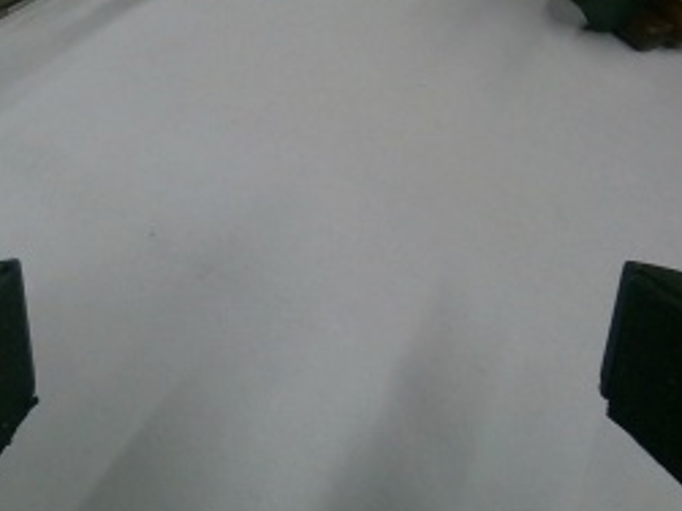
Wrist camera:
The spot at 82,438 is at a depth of 11.8 cm.
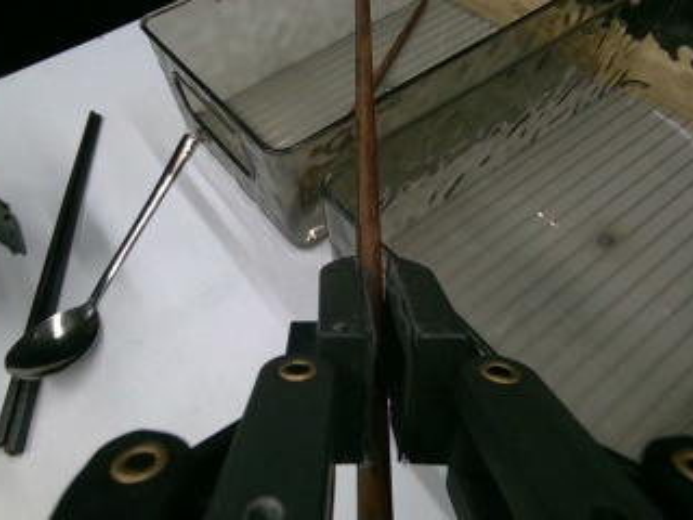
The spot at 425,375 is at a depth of 7.3 cm.
